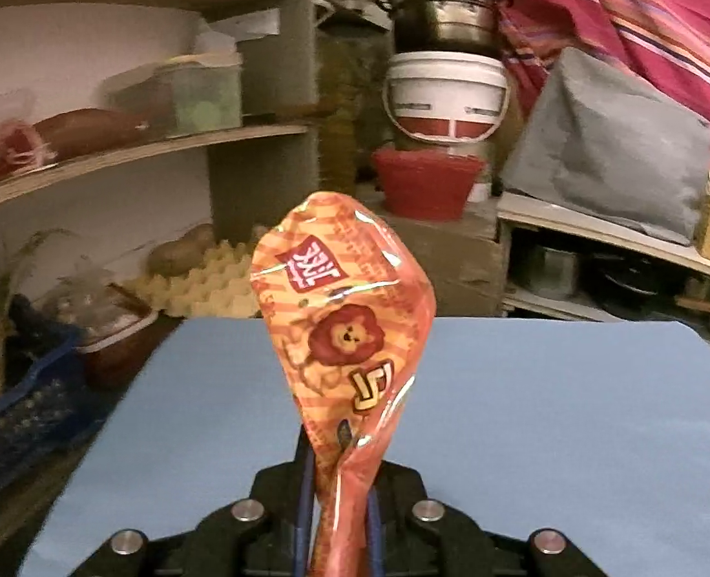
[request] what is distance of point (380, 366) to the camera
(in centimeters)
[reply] About 9.7 cm from the camera.
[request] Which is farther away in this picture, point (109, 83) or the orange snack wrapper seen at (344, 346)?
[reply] Point (109, 83) is farther.
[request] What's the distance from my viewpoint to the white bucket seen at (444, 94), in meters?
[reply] Maybe 0.846 m.
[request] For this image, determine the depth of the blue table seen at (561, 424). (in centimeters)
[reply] About 30.0 cm from the camera.
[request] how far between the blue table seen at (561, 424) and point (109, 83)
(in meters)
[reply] About 0.755 m apart.
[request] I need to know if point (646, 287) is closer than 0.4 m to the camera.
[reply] No
